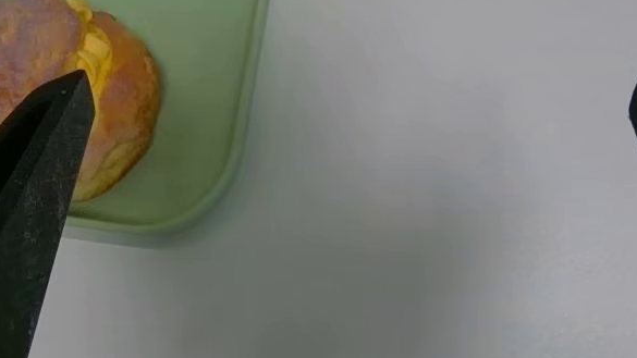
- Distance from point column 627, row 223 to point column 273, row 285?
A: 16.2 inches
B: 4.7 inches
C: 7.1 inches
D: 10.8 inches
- B
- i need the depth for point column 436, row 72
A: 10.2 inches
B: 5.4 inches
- A
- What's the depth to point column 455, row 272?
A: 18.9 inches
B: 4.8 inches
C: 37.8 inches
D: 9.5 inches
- D
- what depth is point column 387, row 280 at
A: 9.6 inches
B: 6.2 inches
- A
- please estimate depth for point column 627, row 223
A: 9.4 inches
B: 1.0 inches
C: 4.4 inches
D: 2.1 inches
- A
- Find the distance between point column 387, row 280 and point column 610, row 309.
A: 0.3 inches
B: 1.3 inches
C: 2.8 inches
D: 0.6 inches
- C
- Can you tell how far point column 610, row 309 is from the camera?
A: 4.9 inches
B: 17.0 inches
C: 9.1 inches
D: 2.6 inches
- C
